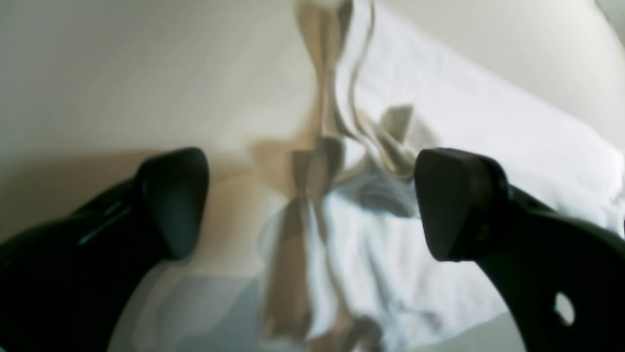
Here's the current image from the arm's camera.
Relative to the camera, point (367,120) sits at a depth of 0.180 meters.
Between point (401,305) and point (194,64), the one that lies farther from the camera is point (401,305).
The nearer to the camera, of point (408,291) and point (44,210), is point (44,210).
